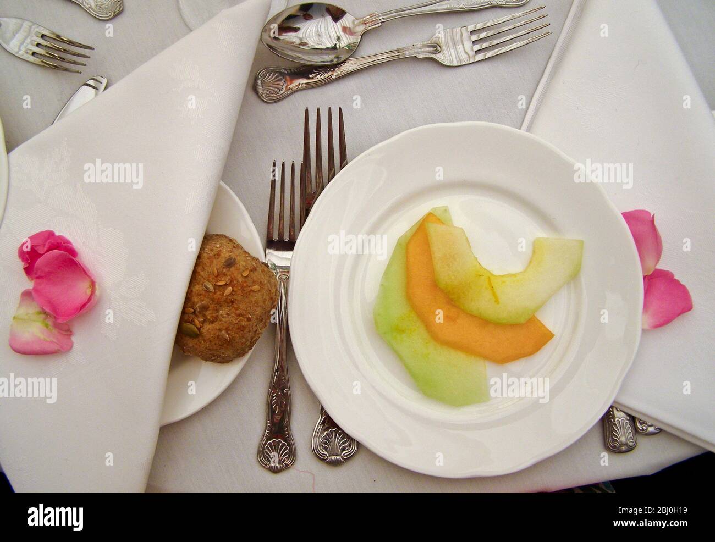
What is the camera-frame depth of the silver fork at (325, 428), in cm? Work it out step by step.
Opposite edges: (339, 106), (339, 465)
Real size across the line of sight ~ 21.0 cm
Size in the image = 465 - 106 = 359 px
Focal length ~ 580 px
Distance from the camera = focal length * real size / size in the image = 580 * 21.0 / 359 = 33.9 cm
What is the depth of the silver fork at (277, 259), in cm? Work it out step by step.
Opposite edges: (277, 167), (276, 474)
Real size across the line of sight ~ 17.4 cm
Size in the image = sqrt((277 - 276)**2 + (474 - 167)**2) = 307 px
Distance from the camera = focal length * real size / size in the image = 580 * 17.4 / 307 = 32.9 cm
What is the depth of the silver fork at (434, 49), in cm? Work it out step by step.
Opposite edges: (255, 92), (548, 24)
Real size across the line of sight ~ 18.7 cm
Size in the image = sqrt((548 - 255)**2 + (92 - 24)**2) = 301 px
Distance from the camera = focal length * real size / size in the image = 580 * 18.7 / 301 = 36.0 cm
